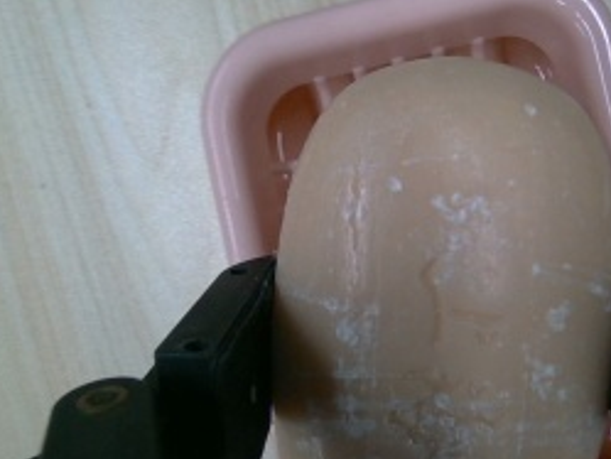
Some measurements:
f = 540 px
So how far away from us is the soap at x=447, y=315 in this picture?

The soap at x=447, y=315 sits about 7.1 centimetres away.

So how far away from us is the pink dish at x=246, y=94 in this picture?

The pink dish at x=246, y=94 sits about 11.2 centimetres away.

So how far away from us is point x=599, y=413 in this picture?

Point x=599, y=413 sits about 7.5 centimetres away.

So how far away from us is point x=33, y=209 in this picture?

Point x=33, y=209 sits about 15.9 centimetres away.

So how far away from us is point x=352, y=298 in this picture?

Point x=352, y=298 sits about 7.4 centimetres away.

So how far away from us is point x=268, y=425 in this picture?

Point x=268, y=425 sits about 8.6 centimetres away.

